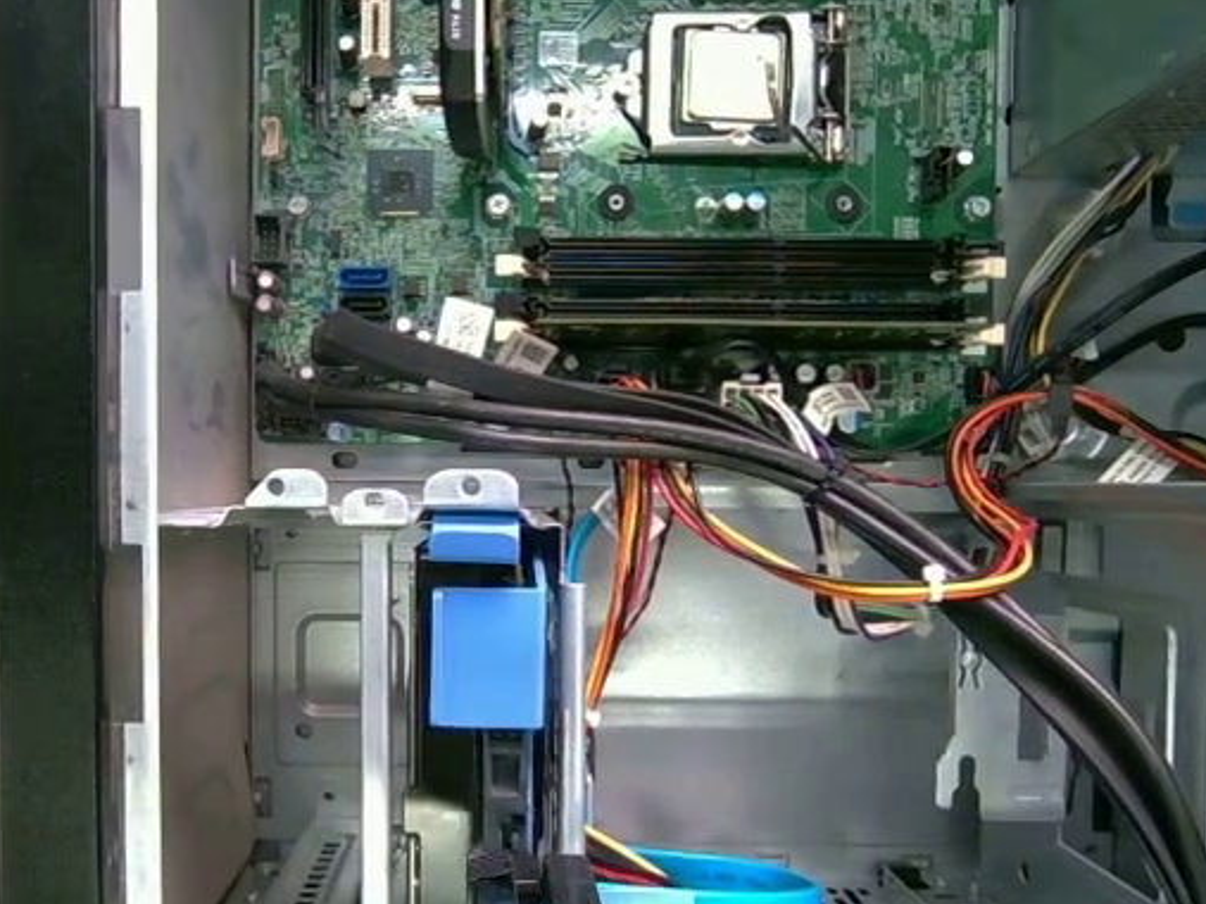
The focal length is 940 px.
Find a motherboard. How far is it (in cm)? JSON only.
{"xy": [664, 151], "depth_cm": 30.5}
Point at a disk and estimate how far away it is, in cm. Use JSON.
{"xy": [491, 645], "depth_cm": 17.4}
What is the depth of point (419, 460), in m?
0.322
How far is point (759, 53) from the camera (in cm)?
30.0
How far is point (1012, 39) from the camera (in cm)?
31.0
